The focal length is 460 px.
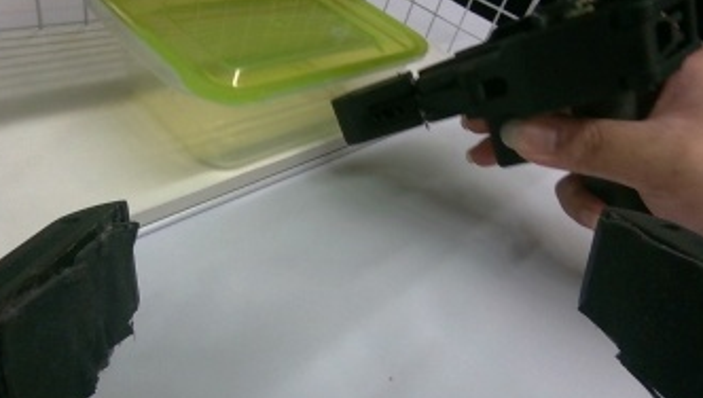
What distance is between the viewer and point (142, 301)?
0.168 m

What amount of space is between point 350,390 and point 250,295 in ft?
0.177

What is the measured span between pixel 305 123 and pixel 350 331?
12.4 centimetres

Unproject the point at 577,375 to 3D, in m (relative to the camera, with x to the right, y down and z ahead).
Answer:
(0.097, 0.077, 0.205)

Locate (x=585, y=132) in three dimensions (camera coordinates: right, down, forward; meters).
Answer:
(0.090, -0.026, 0.184)

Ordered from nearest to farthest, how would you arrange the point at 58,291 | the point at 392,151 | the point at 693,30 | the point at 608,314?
the point at 58,291, the point at 608,314, the point at 693,30, the point at 392,151

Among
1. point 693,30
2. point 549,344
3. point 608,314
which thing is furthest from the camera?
point 549,344

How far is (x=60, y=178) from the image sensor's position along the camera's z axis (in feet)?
0.589

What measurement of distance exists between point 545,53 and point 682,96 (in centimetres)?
5.8

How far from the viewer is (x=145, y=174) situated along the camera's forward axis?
196 millimetres

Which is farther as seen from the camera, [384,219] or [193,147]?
[384,219]

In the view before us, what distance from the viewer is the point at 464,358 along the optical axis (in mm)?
194

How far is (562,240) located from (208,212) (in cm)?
20.0

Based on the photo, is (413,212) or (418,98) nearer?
(418,98)

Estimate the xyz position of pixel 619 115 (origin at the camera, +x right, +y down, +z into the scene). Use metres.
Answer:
(0.106, -0.033, 0.190)

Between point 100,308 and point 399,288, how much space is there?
15.7cm

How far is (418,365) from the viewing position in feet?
0.606

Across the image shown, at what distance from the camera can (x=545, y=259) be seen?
25.8 centimetres

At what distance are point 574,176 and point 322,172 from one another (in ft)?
0.409

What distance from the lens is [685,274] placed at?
76mm

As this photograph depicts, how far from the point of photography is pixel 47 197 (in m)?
0.171

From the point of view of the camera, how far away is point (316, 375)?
16.8 centimetres

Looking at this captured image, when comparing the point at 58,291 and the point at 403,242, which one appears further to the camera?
the point at 403,242
